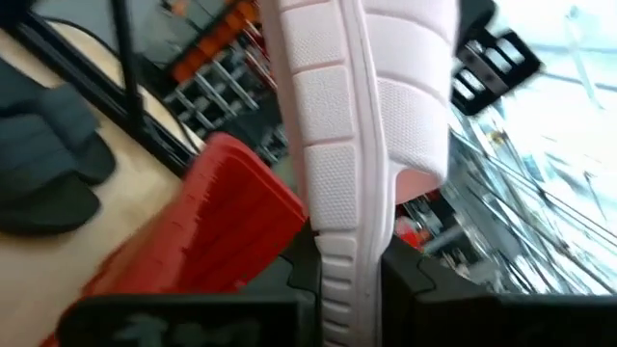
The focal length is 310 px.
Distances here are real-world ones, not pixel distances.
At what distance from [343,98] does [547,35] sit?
13.857ft

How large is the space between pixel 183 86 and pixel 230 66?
36.7cm

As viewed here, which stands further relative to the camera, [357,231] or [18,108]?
[18,108]

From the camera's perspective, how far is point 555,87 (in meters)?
3.542

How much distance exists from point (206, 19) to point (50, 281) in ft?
8.369

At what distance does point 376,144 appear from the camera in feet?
0.268

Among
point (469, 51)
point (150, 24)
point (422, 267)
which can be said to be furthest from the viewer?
point (150, 24)

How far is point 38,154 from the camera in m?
0.315

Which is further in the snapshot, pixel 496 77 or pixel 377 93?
pixel 496 77

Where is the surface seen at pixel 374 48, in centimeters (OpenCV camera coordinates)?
(1.8, -3.5, 8.7)

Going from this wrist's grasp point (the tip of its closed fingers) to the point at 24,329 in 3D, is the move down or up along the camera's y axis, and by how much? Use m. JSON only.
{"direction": "down", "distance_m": 0.117}

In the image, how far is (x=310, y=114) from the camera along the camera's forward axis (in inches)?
3.34

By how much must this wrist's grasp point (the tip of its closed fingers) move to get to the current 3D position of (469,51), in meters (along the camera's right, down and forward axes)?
(0.087, -0.094, 0.080)

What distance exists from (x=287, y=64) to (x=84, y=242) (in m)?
0.392

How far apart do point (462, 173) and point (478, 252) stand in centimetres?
142.8

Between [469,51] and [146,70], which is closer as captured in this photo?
[469,51]

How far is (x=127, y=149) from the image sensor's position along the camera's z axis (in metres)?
0.519

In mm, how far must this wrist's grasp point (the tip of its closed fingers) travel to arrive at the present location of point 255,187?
257

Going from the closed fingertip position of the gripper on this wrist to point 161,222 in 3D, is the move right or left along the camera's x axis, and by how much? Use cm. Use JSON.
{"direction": "left", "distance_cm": 10.2}

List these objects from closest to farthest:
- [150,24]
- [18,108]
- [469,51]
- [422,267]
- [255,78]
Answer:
1. [422,267]
2. [469,51]
3. [18,108]
4. [255,78]
5. [150,24]

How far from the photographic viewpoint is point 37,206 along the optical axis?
0.312 m

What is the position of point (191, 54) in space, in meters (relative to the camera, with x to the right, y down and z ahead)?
(-0.939, -0.950, 2.442)

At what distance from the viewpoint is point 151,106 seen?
631 millimetres

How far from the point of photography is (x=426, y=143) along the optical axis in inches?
3.44

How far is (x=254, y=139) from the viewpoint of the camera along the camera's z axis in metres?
0.563

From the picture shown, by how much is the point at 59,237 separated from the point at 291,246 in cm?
38.0

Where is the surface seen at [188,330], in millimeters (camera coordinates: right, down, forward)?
(-14, 18, 35)
